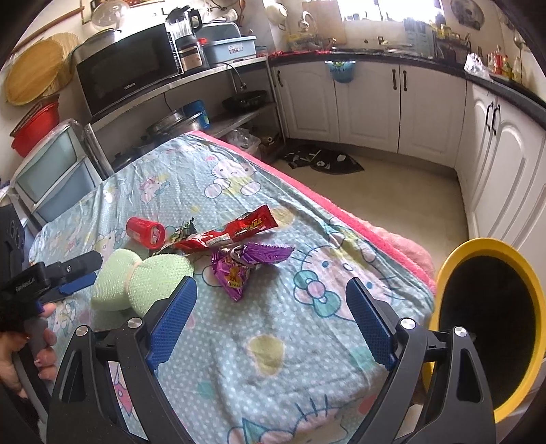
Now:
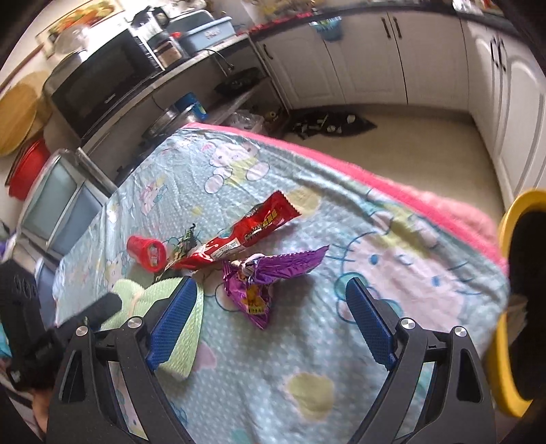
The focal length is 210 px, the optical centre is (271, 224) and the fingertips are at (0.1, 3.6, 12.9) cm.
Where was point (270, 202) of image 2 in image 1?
[258, 212]
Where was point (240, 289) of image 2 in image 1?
[225, 269]
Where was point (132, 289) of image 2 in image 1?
[133, 257]
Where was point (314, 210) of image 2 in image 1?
[289, 224]
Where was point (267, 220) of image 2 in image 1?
[253, 224]
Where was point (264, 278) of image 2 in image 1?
[248, 258]
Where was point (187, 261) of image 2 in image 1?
[186, 243]
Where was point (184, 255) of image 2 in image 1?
[183, 238]
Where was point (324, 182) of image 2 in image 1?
[300, 206]
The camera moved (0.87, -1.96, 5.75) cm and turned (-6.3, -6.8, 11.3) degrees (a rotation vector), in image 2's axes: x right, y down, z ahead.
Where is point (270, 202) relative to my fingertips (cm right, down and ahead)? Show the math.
Same point in image 1: (258, 212)
Lens distortion: too large to triangulate
Depth ~ 16.1 cm
Right of the camera = (x - centre x) * depth / focal length = (270 - 271) * 16.1 / 210 = -0.1 cm
Down from the camera = (y - centre y) * depth / focal length = (202 - 224) * 16.1 / 210 = -1.7 cm
Offset = (right, down, depth) - fingertips = (-0.1, -1.7, 16.1) - (0.1, 3.6, 12.9) = (-0.2, -5.3, 3.2) cm
Would closing now pinch that exact spot? no
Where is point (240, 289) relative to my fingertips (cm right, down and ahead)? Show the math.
Same point in image 1: (225, 269)
Lens distortion: small
Without the rotation = (225, 269) rotated by (6.3, 6.8, -11.3) degrees = (258, 250)
Disparity in y = 250 - 289 = -39 px
Pixels from centre = 250 - 224 = 26 px
Depth = (focal length * move down - pixels from centre * move ahead) / disparity = (210 * (-1.96) - 26 * 5.75) / (-39) = (-411.6 - 149.5) / (-39) = -561.1 / (-39) = 14.4 cm
Right of the camera ~ -2.2 cm
Down from the camera ~ 4.6 cm
Offset = (right, down, depth) - fingertips = (-2.2, 4.6, 14.4) - (0.1, 3.6, 12.9) = (-2.3, 1.0, 1.5) cm
Would closing now pinch that exact spot? maybe
